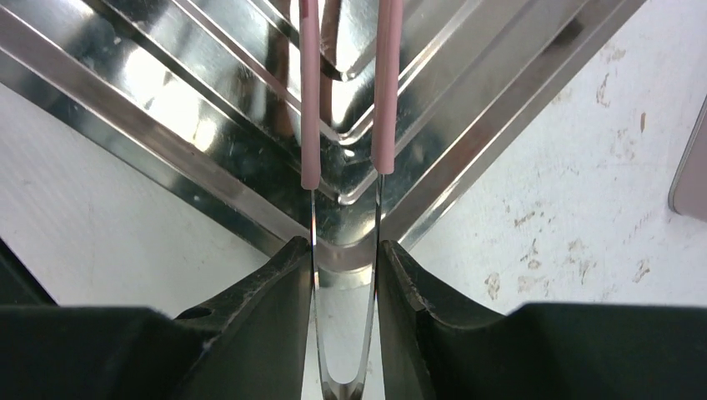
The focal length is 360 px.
Along the camera's viewing axis, pixel <287, 117> is 171 mm out.
Pixel <139, 205> appears at a camera distance of 169 mm.
Along the camera's viewing axis, pixel <443, 227> is 217 mm out.
The segment joining pixel <92, 68> and pixel <128, 151> has a length of 35 mm.
From the lens, pixel <92, 68> is about 144 mm away.
Seen from the camera, pixel <128, 151> lies at a depth of 155 mm.
